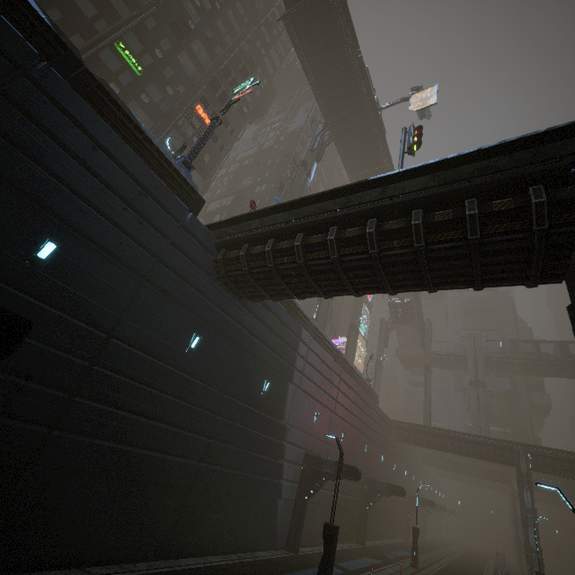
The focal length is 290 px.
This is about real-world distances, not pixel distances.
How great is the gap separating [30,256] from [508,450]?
138 feet

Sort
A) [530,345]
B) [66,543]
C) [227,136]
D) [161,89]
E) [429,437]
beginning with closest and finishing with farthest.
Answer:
[66,543] → [161,89] → [227,136] → [429,437] → [530,345]

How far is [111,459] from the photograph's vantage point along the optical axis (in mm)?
9109

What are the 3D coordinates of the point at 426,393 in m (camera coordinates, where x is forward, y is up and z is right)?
(41.81, -15.48, 20.19)

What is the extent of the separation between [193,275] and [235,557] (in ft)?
41.5

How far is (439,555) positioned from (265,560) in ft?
101

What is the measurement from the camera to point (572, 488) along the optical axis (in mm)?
39594

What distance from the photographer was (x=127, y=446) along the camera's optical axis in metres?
9.59

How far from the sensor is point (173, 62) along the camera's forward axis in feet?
85.2

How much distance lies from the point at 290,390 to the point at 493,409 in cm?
5332

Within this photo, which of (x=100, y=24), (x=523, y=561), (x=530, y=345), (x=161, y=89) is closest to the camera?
(x=100, y=24)

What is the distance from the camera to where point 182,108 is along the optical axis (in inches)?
968

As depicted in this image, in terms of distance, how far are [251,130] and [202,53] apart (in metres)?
25.1

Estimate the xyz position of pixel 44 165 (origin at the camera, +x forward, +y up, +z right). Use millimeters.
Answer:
(8219, 3480, -6947)

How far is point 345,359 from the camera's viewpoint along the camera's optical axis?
1040 inches

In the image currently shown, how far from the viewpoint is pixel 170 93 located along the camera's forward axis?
25.3m

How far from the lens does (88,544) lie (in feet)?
28.3

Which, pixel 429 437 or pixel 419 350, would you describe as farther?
pixel 419 350

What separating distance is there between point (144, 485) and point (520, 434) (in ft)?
204

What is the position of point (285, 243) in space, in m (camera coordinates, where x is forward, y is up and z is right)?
(10.97, 1.66, -0.09)

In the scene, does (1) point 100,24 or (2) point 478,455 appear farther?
(2) point 478,455

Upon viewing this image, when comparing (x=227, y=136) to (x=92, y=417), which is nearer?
(x=92, y=417)

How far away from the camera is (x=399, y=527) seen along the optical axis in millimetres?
36000
